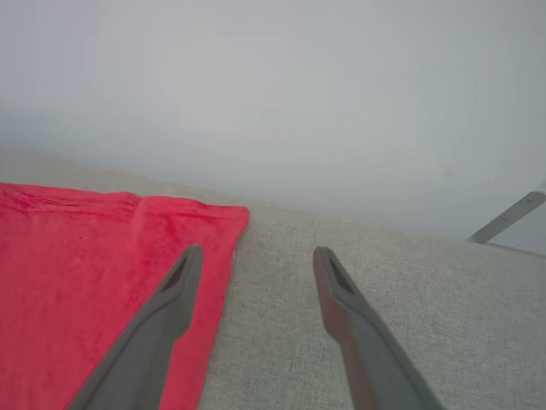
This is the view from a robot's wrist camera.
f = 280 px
For this image, determine the depth of the plain white wall @ column 254, row 85. Report lengths in metres. Answer in JSON. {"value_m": 0.292}
What is the Euclidean distance between the spot at pixel column 468, row 259 and the plain white wall @ column 254, row 85? Report lengths in metres. Answer in JSON. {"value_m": 0.260}
Say the depth of the spot at pixel column 468, row 259. Report lengths in metres. Answer in JSON. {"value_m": 0.255}
If I'm looking through this camera, how far away is the spot at pixel column 256, row 282? Report lengths in metres. Answer in JSON. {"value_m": 0.214}
Is the spot at pixel column 239, row 285 more distant from the camera than 0.4m? Answer in JSON. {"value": false}
Using depth, how far is the spot at pixel column 266, row 380 from the spot at pixel column 370, row 289? Report lengths in metres. Answer in JSON. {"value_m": 0.103}
is the spot at pixel column 153, row 57 further away than 0.5m from cam
Answer in JSON. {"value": false}
